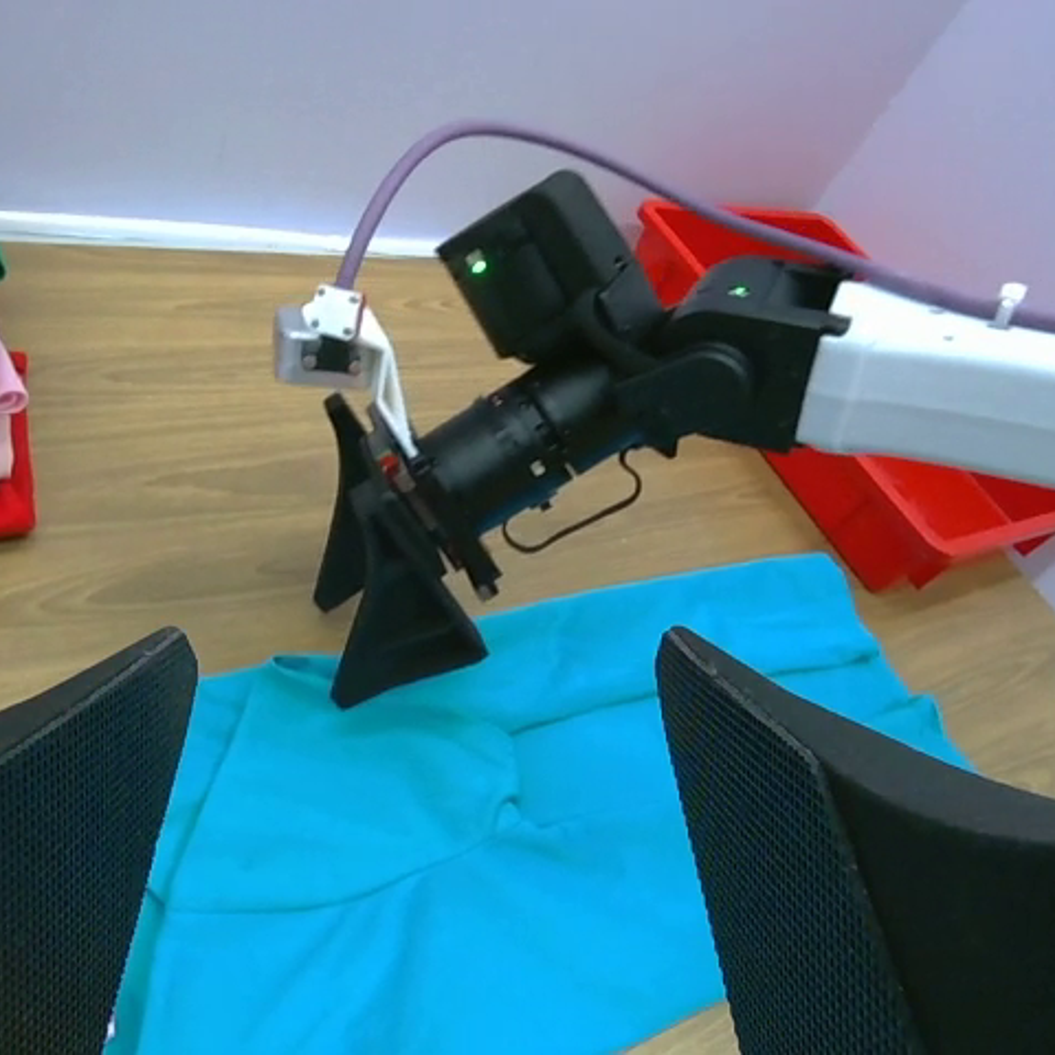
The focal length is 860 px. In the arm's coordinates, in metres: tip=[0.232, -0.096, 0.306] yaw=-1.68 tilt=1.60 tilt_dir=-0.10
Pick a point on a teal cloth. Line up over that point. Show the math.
Teal cloth: at (447, 867)
Spot straight below the gripper: (215, 1017)
Gap right in the picture ~ 0.101 m
Gap up in the picture ~ 0.076 m
Picture right, in the arm's axes = (cos(yaw), sin(yaw)) = (cos(-1.68), sin(-1.68)) = (-0.109, -0.994)
Picture up, in the arm's axes = (-sin(yaw), cos(yaw)) = (0.994, -0.109)
Move = gap right * picture right + gap up * picture up = 0.101 * (-0.109, -0.994) + 0.076 * (0.994, -0.109) = (0.065, -0.109) m
Goal = tip + move = (0.232, -0.096) + (0.065, -0.109) = (0.297, -0.205) m
Distance to move = sqrt(0.065**2 + (-0.109)**2) = 0.127 m
Lined up to begin with (within 0.02 m)? 0.127 >= 0.02, so no
